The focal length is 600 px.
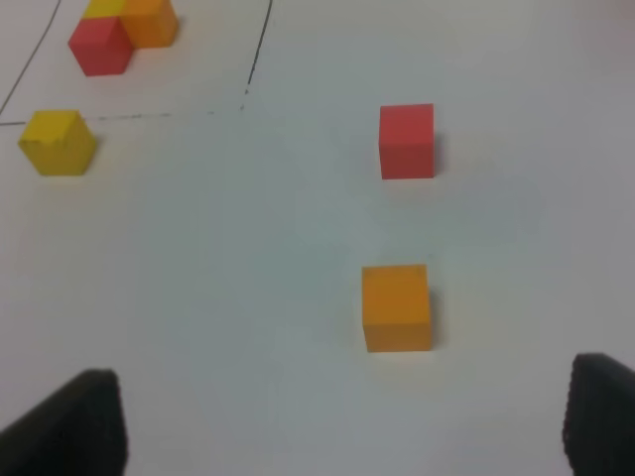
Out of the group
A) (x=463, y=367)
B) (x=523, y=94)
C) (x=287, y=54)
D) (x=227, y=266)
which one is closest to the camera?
(x=463, y=367)

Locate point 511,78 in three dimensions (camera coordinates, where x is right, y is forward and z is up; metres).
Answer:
(0.167, 0.530, 0.139)

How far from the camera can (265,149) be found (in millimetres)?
510

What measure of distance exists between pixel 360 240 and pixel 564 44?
28.3cm

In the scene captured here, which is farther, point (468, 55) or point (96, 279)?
point (468, 55)

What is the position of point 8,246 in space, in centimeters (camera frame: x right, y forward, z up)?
(-24.2, 47.4, -0.6)

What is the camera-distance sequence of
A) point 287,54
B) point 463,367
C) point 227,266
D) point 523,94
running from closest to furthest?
point 463,367, point 227,266, point 523,94, point 287,54

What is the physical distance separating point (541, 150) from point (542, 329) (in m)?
0.16

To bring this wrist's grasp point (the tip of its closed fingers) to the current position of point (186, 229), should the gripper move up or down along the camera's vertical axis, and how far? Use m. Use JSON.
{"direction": "up", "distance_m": 0.037}

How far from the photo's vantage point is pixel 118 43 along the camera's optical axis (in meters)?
0.58

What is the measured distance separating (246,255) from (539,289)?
0.669 ft

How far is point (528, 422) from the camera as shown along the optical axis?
34.8cm

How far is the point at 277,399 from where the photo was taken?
0.37 m

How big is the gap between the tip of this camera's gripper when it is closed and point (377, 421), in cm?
25.2

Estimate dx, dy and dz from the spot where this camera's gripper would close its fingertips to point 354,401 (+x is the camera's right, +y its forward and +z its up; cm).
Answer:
(1.9, 24.7, -6.8)

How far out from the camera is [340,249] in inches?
17.23

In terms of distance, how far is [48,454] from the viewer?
9.3 centimetres

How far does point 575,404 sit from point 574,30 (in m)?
0.54

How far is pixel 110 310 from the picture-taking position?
1.398ft

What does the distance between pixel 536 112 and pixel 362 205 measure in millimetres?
171

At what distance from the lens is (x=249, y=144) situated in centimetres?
51.6

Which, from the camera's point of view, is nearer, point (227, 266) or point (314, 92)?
point (227, 266)

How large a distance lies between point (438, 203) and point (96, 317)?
25.9cm

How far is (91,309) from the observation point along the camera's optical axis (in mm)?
428

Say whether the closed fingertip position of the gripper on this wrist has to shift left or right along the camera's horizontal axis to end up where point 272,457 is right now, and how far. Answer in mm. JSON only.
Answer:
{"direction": "left", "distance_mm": 30}

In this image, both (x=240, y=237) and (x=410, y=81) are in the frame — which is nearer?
(x=240, y=237)

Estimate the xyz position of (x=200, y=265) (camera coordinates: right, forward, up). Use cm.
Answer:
(-8.7, 44.2, -1.9)
